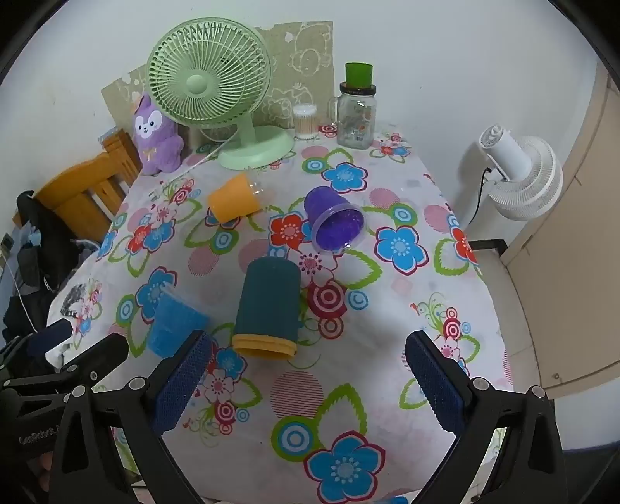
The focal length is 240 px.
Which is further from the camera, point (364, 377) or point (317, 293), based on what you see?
point (317, 293)

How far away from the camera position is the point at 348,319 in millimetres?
277

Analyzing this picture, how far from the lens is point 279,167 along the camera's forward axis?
1.462ft

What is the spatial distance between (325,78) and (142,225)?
52.5 centimetres

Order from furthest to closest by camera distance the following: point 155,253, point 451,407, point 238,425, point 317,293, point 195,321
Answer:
1. point 155,253
2. point 317,293
3. point 195,321
4. point 238,425
5. point 451,407

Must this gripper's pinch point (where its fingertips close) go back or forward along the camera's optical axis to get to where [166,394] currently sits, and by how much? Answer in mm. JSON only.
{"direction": "back", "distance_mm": 64}

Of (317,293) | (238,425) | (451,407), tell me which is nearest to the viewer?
(451,407)

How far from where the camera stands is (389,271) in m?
0.307

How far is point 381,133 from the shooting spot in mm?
504

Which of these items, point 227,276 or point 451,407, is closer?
point 451,407

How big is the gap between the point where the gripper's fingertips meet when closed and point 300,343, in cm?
14.8

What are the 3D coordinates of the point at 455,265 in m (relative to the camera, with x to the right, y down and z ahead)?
(0.216, 0.000, 0.303)

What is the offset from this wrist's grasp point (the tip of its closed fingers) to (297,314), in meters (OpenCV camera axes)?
(-0.013, 0.017, 0.124)

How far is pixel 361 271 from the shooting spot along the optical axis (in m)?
0.311

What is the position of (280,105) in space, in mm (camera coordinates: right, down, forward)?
(-67, -392, 490)

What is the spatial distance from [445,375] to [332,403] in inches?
7.52

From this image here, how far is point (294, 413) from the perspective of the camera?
0.734 feet

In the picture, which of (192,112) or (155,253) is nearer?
(192,112)

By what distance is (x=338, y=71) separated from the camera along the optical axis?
1.375 ft

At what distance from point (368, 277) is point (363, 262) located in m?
0.023

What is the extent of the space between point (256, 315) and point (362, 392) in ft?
0.469

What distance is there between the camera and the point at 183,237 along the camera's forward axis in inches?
14.54

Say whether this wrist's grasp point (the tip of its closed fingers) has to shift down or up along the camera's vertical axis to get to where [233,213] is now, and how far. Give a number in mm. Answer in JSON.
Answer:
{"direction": "up", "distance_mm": 116}

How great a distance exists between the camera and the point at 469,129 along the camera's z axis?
527 millimetres

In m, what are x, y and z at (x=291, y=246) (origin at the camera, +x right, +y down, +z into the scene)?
(-0.024, -0.026, 0.341)

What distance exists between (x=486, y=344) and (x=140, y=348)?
48.0 cm

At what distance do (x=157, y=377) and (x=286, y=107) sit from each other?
0.609 m
